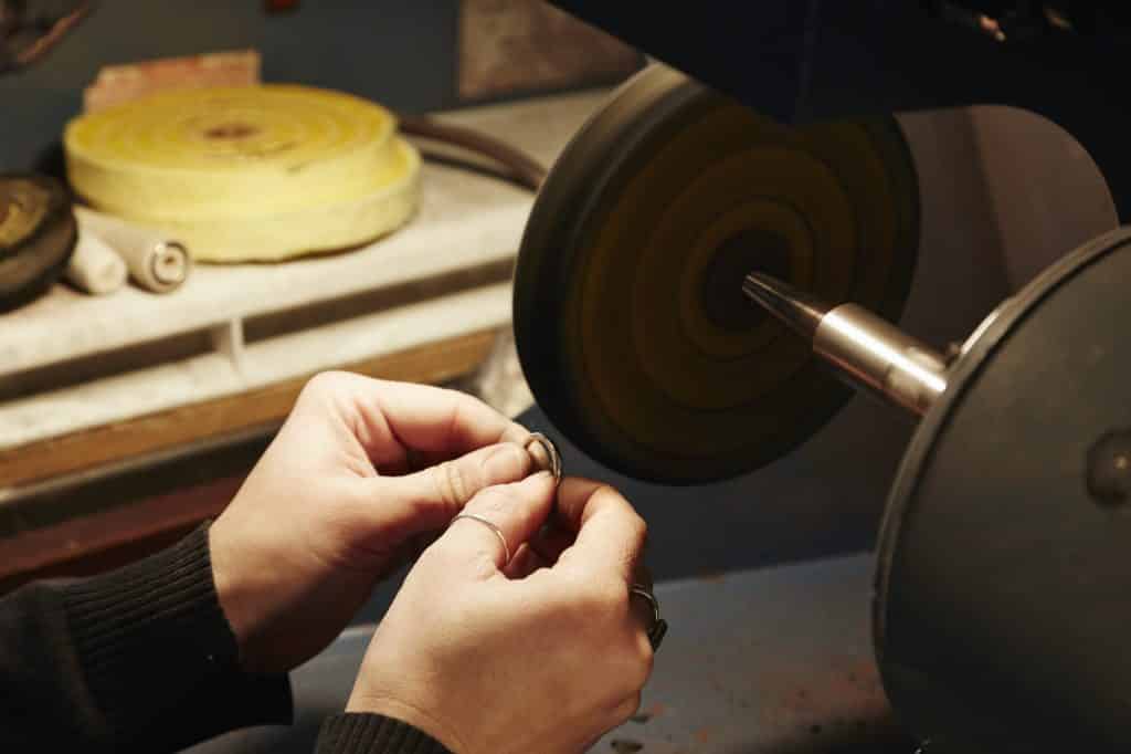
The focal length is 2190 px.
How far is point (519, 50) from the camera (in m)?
1.419
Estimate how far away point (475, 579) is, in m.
0.656
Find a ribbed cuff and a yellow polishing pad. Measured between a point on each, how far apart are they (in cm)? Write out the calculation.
Ribbed cuff: pixel (168, 651), depth ≈ 74.8 cm
Yellow polishing pad: pixel (246, 170), depth ≈ 115.0 cm
Offset in the image plane ≈ 20.5 cm
Depth offset = 115.0 − 74.8 = 40.2 cm
Distance = √(offset in the image plane² + depth offset²) = √(20.5² + 40.2²) = 45.1 cm
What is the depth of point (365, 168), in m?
1.193
